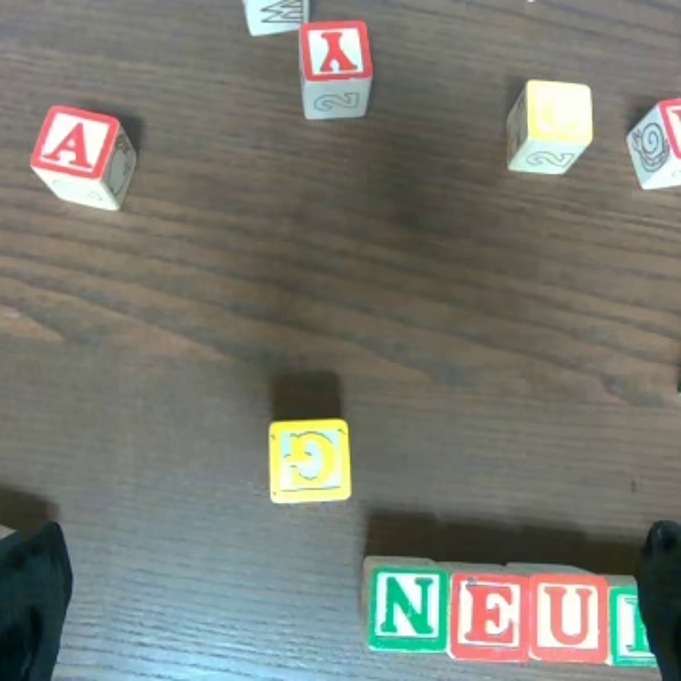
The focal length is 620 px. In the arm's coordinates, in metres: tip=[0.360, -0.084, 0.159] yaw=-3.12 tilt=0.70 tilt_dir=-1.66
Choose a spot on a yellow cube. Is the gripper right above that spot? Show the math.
Yellow cube: pixel (309, 443)
Going straight down, the gripper lands at: (306, 517)
Gap right in the picture: about -0.001 m
Gap up in the picture: about 0.029 m
Picture right, in the arm's axes = (cos(yaw), sin(yaw)) = (cos(-3.12), sin(-3.12)) = (-1.000, -0.022)
Picture up, in the arm's axes = (-sin(yaw), cos(yaw)) = (0.022, -1.000)
Move = gap right * picture right + gap up * picture up = -0.001 * (-1.000, -0.022) + 0.029 * (0.022, -1.000) = (0.002, -0.029) m
New position = tip + move = (0.360, -0.084) + (0.002, -0.029) = (0.362, -0.113) m
Distance to move = sqrt(0.002^2 + (-0.029)^2) = 0.029 m
Lined up (within 0.02 m)? 0.029 >= 0.02, so no
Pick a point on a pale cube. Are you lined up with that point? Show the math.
Pale cube: pixel (553, 110)
Going straight down, the gripper lands at: (306, 517)
Gap right in the picture: about 0.105 m
Gap up in the picture: about 0.177 m
Picture right, in the arm's axes = (cos(yaw), sin(yaw)) = (cos(-3.12), sin(-3.12)) = (-1.000, -0.022)
Picture up, in the arm's axes = (-sin(yaw), cos(yaw)) = (0.022, -1.000)
Move = gap right * picture right + gap up * picture up = 0.105 * (-1.000, -0.022) + 0.177 * (0.022, -1.000) = (-0.101, -0.179) m
New position = tip + move = (0.360, -0.084) + (-0.101, -0.179) = (0.259, -0.263) m
Distance to move = sqrt((-0.101)^2 + (-0.179)^2) = 0.206 m
Lined up (within 0.02 m)? 0.206 >= 0.02, so no
